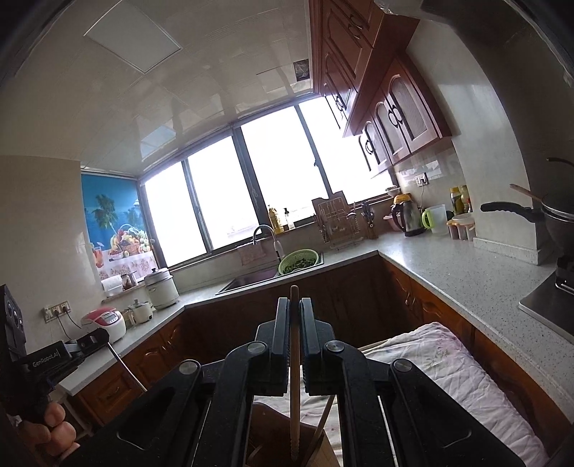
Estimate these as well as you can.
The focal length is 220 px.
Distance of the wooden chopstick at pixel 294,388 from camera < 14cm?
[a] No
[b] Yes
b
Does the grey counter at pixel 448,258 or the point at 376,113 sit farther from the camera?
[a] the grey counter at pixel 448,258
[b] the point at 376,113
b
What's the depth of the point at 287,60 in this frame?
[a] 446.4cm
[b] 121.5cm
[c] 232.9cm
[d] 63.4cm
b
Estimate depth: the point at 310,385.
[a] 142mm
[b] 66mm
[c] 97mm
b
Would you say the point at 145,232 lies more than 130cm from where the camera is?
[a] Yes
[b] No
a
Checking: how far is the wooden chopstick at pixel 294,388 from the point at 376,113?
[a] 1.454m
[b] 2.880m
a
